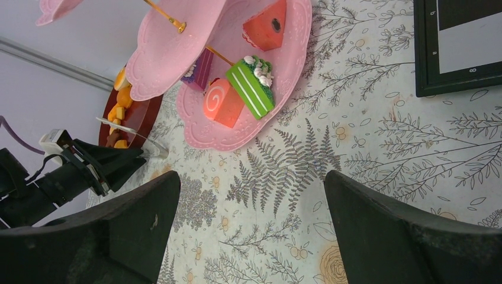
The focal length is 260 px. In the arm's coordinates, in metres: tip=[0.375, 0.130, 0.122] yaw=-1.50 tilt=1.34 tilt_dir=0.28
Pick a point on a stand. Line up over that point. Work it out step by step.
Stand: pixel (251, 129)
Spot straight below the gripper: (341, 201)
Error right in the image ≈ -0.095 m
Error up in the image ≈ 0.098 m
Image right, in the arm's axes = (cos(yaw), sin(yaw)) = (cos(-1.50), sin(-1.50)) = (0.071, -0.997)
Image up, in the arm's axes = (-sin(yaw), cos(yaw)) = (0.997, 0.071)
Move = error right × image right + error up × image up = -0.095 × (0.071, -0.997) + 0.098 × (0.997, 0.071) = (0.091, 0.102) m
New position = tip + move = (0.375, 0.130) + (0.091, 0.102) = (0.466, 0.232) m
Length of the move = √(0.091² + 0.102²) = 0.137 m
Already lined up (within 0.02 m)? 0.137 ≥ 0.02, so no
